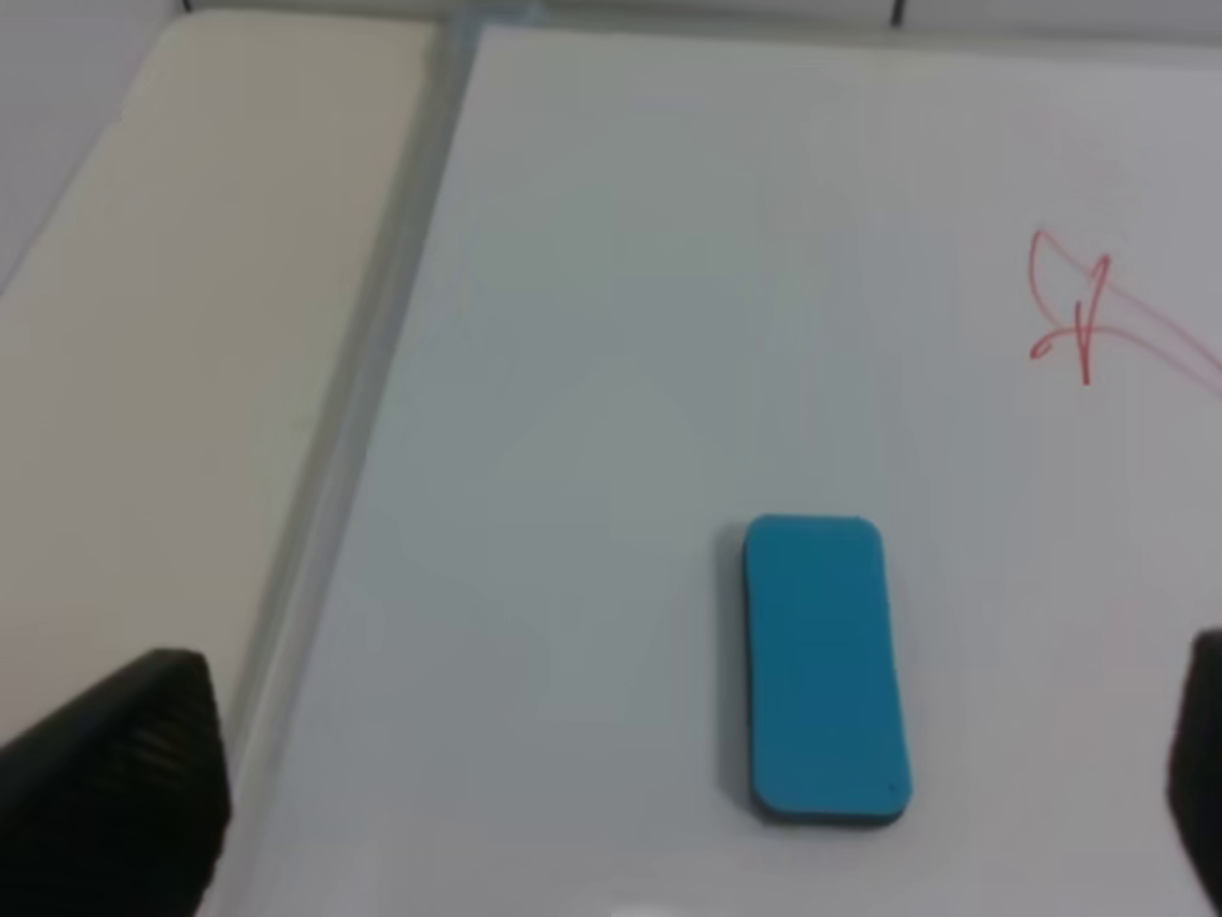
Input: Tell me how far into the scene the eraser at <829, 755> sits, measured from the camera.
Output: 35.7 centimetres.
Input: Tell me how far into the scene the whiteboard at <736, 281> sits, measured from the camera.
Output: 51.0 centimetres.
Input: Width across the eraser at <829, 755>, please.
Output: 4.7 centimetres.
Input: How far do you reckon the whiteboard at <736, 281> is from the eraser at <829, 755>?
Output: 22.9 centimetres.
